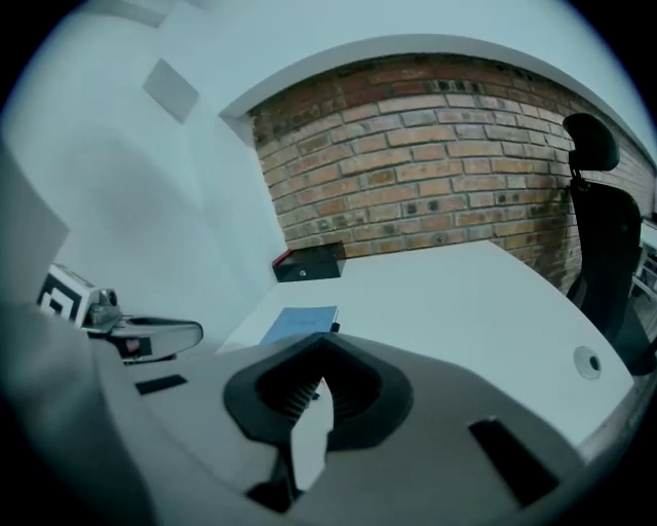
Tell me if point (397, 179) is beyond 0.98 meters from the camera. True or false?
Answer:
false
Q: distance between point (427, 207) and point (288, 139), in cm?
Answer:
approx. 54.9 centimeters
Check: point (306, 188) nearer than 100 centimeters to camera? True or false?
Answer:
true
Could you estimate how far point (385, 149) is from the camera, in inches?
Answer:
approx. 16.8 inches
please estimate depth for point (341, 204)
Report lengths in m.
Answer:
approx. 0.535 meters
